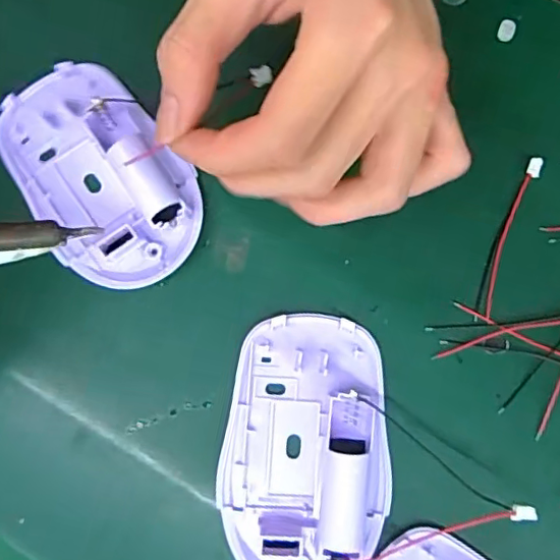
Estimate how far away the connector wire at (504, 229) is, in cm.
23.9
